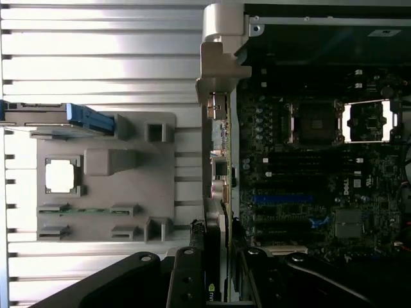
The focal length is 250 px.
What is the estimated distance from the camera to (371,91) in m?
0.399

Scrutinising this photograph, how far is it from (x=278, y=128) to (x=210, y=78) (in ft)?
0.940

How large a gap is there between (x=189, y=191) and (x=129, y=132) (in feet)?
0.448

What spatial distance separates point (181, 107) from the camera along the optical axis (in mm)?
411

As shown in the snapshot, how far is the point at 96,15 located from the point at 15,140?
9.49 inches

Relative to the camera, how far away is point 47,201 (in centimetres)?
39.7

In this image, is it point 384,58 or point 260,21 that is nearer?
point 260,21

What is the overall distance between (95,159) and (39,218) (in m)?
0.224

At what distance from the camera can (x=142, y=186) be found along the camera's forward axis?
0.406 m

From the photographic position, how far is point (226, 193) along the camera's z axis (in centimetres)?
15.3

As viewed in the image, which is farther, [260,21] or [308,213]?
[308,213]

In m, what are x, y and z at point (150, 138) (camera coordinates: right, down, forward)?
(-0.081, -0.028, 0.376)

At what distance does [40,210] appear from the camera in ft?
1.232

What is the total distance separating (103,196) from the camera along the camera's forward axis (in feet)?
1.325

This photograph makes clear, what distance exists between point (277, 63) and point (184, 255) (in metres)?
0.360

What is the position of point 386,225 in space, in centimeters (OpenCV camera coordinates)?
(29.5, 11.0, 40.5)

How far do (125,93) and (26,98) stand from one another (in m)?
0.161

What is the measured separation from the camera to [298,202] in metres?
0.399

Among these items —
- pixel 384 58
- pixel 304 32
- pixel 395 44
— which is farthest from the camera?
pixel 384 58

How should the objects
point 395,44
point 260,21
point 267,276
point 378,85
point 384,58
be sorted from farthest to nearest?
point 378,85 > point 384,58 > point 395,44 > point 260,21 > point 267,276

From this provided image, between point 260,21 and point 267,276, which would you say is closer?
point 267,276

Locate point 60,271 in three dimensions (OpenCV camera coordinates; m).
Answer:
(-0.236, 0.188, 0.410)

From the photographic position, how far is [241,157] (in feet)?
1.295
